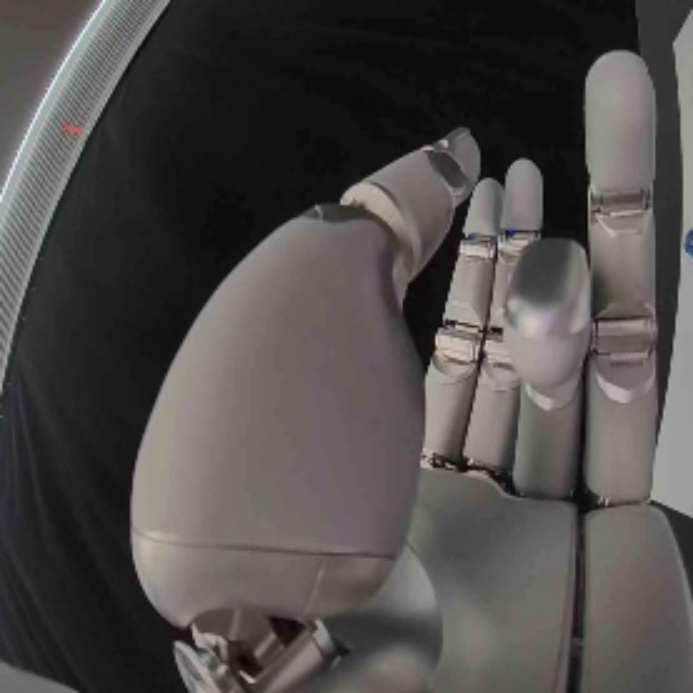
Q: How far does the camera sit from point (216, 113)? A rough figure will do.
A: ~30 in
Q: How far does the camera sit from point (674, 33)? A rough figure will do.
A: ~8 in
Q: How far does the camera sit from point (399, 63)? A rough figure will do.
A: ~23 in
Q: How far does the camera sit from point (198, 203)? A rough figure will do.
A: ~29 in
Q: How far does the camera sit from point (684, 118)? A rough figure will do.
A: ~8 in
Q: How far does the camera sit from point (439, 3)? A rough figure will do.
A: ~22 in
